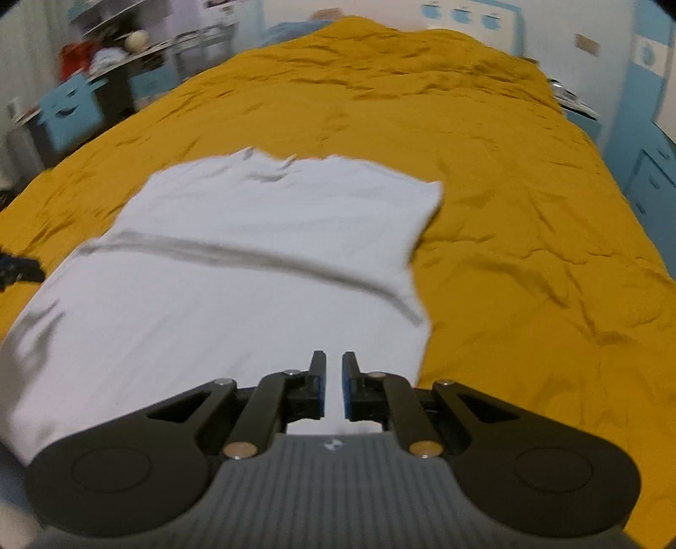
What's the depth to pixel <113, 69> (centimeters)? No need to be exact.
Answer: Its depth is about 141 cm.
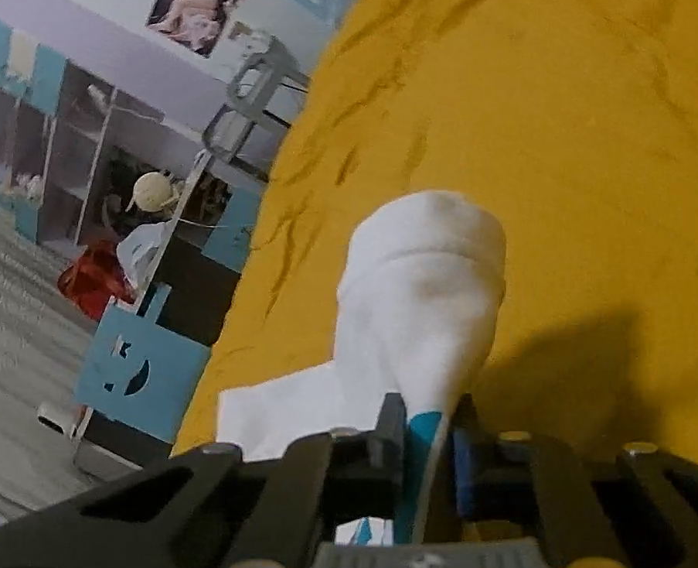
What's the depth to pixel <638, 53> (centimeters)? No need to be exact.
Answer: Its depth is about 26 cm.
